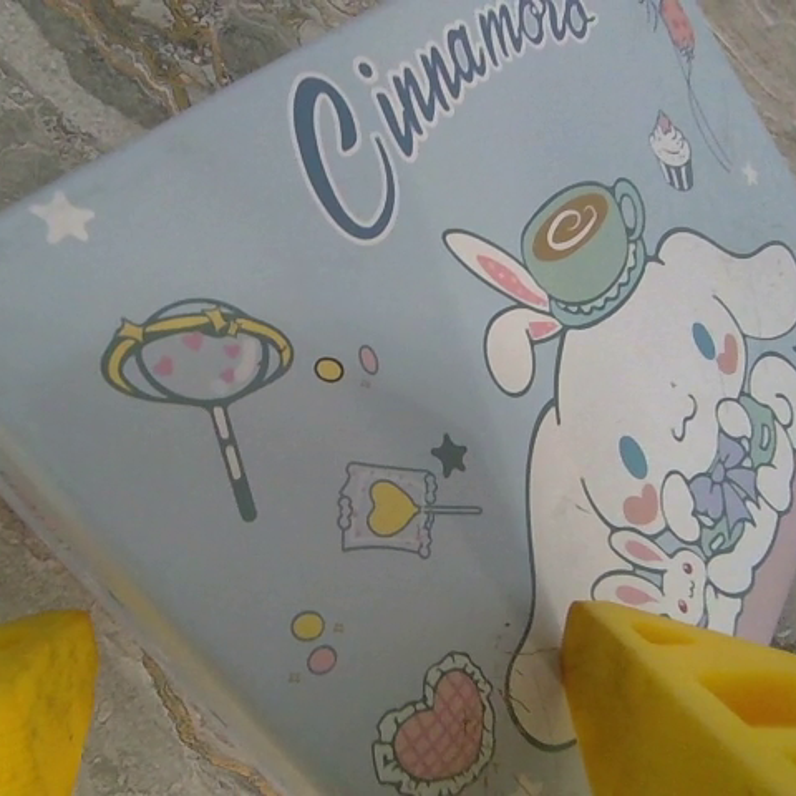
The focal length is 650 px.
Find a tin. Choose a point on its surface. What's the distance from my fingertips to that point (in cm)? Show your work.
Where the fingertips would meet: at (317, 639), depth: about 9.3 cm
Tin: at (276, 249), depth: about 8.1 cm
Forward = object depth - fingertip depth = 8.1 - 9.3 = -1.2 cm
Right of the fingertips: about -0.5 cm
Down from the fingertips: about -5.3 cm
Distance = sqrt(forward^2 + right^2 + down^2) = sqrt((-1.2)^2 + (-0.5)^2 + (-5.3)^2) = 5.5 cm
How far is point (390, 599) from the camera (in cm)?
8.2
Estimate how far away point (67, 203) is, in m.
0.07
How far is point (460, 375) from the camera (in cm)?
9.1
